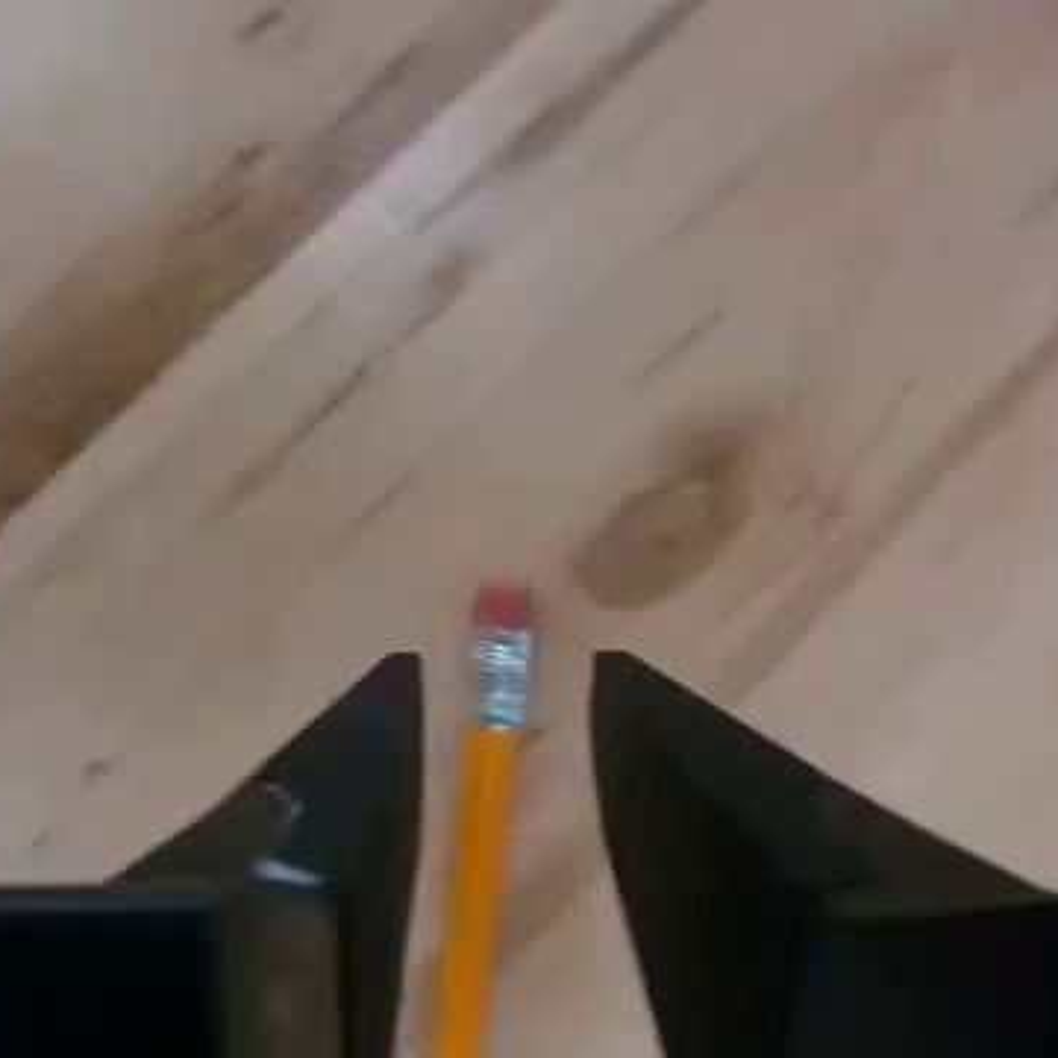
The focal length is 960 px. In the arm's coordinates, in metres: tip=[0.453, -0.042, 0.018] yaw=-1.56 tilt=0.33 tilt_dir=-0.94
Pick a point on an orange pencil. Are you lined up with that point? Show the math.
Orange pencil: pixel (501, 618)
Where the gripper would land: (457, 642)
Offset right in the image ≈ 0.006 m
Offset up in the image ≈ 0.004 m
Image right, in the arm's axes = (cos(yaw), sin(yaw)) = (cos(-1.56), sin(-1.56)) = (0.011, -1.000)
Image up, in the arm's axes = (-sin(yaw), cos(yaw)) = (1.000, 0.011)
Move = offset right · image right + offset up · image up = 0.006 · (0.011, -1.000) + 0.004 · (1.000, 0.011) = (0.004, -0.006) m
Target = tip + move = (0.453, -0.042) + (0.004, -0.006) = (0.457, -0.048) m
Length of the move = √(0.004² + (-0.006)²) = 0.007 m
Lined up (within 0.02 m)? 0.007 < 0.02, so yes
